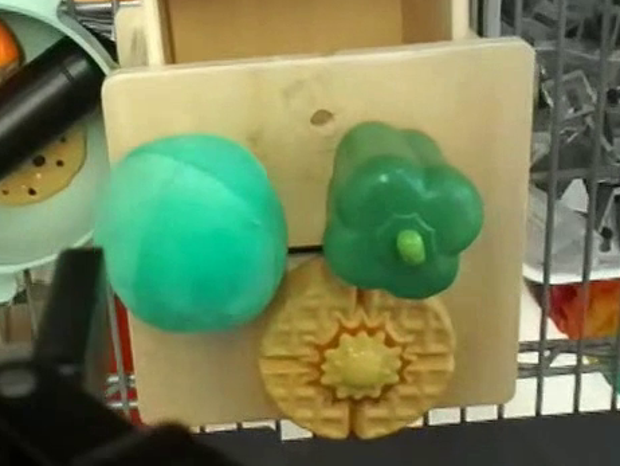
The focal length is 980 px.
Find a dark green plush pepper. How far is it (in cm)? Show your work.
Pixel: (401, 230)
Edge pixels: (328, 195), (481, 230)
Apparent span = sqrt((481 - 328)^2 + (230 - 195)^2) = 157 px
Real span: about 4.6 cm
Depth = focal length * real span / apparent span = 980 * 4.6 / 157 = 28.7 cm
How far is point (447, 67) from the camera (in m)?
0.334
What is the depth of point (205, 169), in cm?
30.0
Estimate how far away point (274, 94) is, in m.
0.336
